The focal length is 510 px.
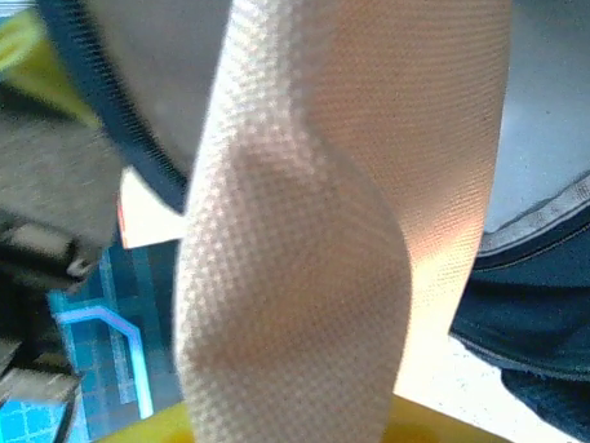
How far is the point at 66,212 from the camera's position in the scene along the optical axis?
13.9cm

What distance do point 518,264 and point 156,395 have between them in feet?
2.35

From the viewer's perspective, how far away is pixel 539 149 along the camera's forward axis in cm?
17.8

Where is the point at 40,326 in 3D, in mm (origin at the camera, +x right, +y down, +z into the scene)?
(-72, 30, 143)

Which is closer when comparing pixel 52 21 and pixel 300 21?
pixel 300 21

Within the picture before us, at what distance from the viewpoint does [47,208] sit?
13.5 centimetres

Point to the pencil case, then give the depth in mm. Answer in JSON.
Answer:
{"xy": [328, 218], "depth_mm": 54}

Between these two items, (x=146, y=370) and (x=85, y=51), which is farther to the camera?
(x=146, y=370)

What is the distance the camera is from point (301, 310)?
55 millimetres

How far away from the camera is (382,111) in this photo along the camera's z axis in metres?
0.07

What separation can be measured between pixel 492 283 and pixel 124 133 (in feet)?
0.52

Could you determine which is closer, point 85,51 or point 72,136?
point 85,51

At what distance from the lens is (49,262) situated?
15.1 centimetres

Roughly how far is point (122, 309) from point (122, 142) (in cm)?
71.4

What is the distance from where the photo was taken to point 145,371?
79.0 centimetres

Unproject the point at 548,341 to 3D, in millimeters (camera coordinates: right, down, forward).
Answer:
(88, 42, 176)

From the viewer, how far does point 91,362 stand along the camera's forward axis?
0.76 m

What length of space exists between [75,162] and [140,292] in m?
0.70
